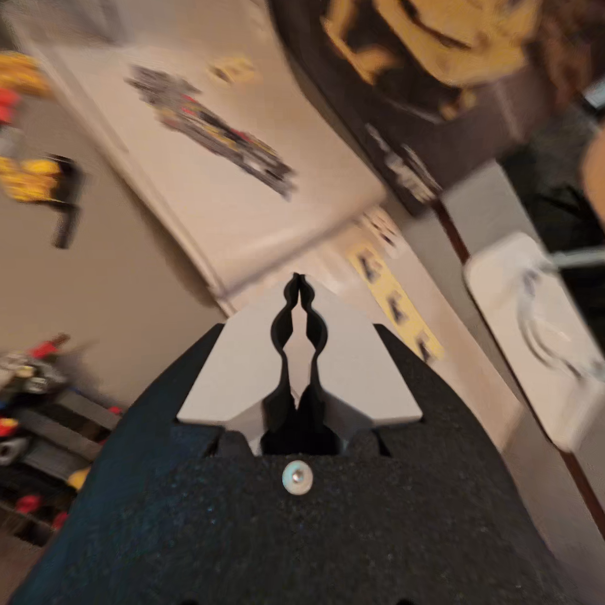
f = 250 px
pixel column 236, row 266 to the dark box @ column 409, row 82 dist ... 21.3cm.
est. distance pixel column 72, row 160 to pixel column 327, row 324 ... 20.1cm.
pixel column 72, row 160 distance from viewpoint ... 16.5cm.
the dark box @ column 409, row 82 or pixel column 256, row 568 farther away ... The dark box @ column 409, row 82.
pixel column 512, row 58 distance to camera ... 16.8cm.
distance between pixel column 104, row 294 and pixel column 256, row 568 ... 18.1cm.
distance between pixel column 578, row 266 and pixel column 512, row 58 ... 196.9cm.
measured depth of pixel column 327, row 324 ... 9.5cm.
